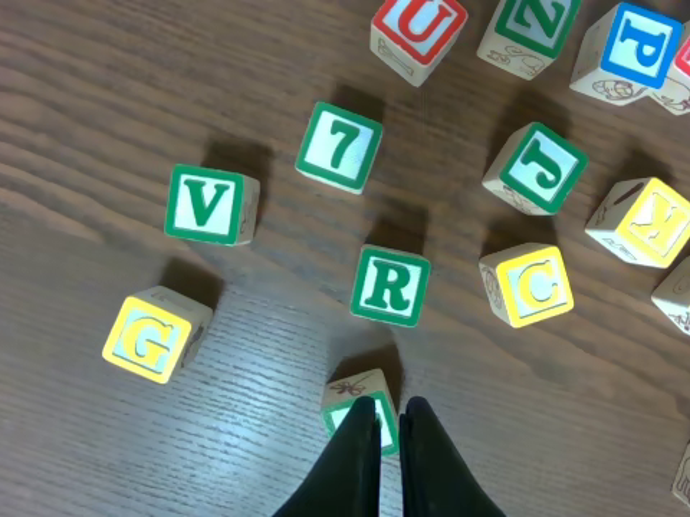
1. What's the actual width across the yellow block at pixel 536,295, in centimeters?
3.0 centimeters
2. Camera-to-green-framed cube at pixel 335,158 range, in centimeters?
19.3 centimeters
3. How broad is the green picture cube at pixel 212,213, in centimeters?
3.5 centimeters
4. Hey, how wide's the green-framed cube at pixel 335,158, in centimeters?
3.0 centimeters
